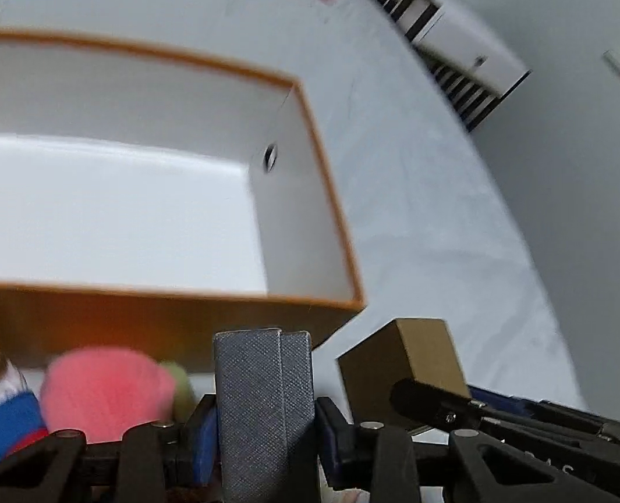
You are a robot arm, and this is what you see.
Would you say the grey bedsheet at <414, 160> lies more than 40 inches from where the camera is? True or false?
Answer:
false
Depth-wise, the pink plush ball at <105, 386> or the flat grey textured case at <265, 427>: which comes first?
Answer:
the flat grey textured case
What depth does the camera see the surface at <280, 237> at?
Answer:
13.5 inches
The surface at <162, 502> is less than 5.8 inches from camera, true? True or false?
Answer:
true
